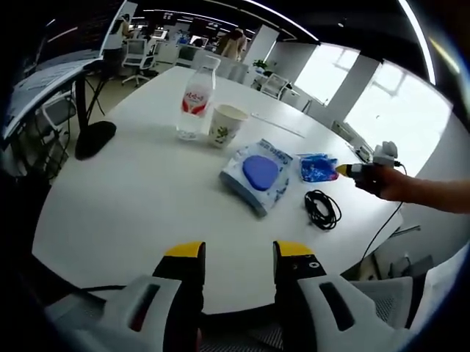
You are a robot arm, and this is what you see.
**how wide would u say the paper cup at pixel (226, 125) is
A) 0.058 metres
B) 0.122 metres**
A

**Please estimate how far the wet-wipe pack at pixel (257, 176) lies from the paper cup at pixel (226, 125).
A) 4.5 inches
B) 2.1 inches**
A

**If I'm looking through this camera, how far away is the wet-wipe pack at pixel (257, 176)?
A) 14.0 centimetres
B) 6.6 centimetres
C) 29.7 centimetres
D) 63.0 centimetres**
C

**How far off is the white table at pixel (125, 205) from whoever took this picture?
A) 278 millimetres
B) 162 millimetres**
B

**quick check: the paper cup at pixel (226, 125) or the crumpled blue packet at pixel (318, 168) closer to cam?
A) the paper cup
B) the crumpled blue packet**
A

